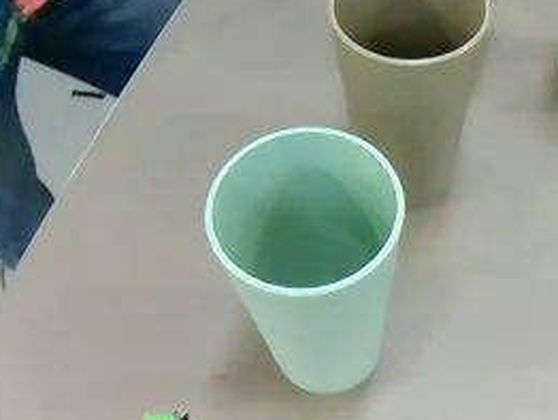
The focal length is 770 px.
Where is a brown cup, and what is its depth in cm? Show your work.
Location: (407, 11)
Endpoints: (343, 79), (476, 79)
Apparent span = 476 - 343 = 133 px
Actual span: about 7.2 cm
Distance from the camera = focal length * actual span / apparent span = 770 * 7.2 / 133 = 41.7 cm
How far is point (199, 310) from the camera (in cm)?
49.4
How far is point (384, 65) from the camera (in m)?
0.390
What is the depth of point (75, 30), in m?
0.885
